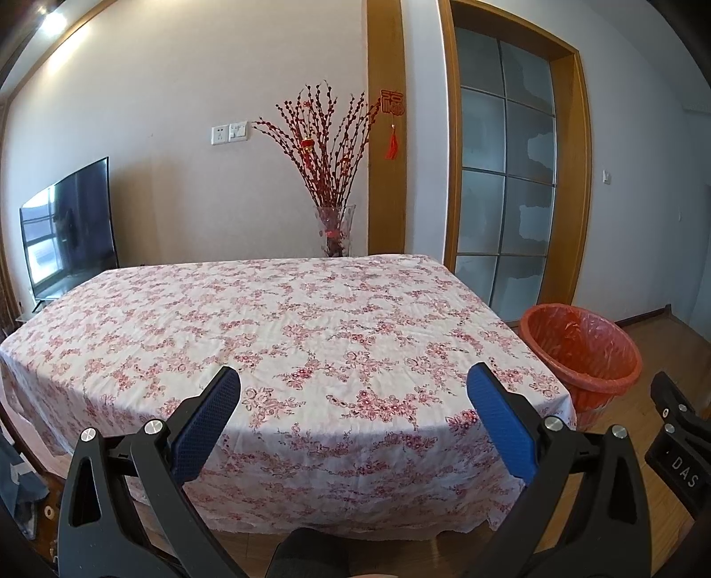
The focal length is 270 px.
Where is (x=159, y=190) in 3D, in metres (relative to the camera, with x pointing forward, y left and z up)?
(1.008, 0.938, 0.470)

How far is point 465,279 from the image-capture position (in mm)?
1638

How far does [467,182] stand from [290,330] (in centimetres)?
141.9

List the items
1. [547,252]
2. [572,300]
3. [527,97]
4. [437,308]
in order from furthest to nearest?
[547,252] → [572,300] → [527,97] → [437,308]

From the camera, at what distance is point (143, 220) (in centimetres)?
105.1

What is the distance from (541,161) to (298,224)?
5.209ft

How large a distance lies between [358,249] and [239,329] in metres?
0.855

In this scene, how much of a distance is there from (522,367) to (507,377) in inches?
1.47

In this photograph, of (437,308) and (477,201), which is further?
(477,201)

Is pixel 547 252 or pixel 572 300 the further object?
pixel 547 252

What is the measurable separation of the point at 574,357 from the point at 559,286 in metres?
1.347

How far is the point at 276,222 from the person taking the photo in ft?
3.721

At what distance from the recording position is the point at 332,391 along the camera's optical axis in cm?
28.7

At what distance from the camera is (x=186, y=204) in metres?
1.055

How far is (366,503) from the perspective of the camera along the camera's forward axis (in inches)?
11.72

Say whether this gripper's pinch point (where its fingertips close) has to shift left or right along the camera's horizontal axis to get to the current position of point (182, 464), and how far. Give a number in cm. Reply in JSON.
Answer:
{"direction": "left", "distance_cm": 5.2}

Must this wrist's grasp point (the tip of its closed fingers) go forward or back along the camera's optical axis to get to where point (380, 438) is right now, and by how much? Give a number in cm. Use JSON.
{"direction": "forward", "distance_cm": 10.3}

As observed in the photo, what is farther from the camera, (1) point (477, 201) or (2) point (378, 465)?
(1) point (477, 201)

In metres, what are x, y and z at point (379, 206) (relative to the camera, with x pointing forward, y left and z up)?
(1.121, -0.103, 0.344)

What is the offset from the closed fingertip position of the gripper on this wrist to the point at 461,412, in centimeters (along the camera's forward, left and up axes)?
(11.9, -11.1, -9.4)

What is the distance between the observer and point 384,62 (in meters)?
0.867

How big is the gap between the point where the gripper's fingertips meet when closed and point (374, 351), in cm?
23.6

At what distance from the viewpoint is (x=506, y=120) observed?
125.1 centimetres

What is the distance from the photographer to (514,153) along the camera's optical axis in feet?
4.391

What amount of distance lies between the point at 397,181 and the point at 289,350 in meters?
0.940

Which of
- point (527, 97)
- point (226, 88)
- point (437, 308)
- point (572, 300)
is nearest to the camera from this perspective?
point (437, 308)

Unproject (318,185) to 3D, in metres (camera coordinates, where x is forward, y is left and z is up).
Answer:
(0.761, 0.107, 0.303)
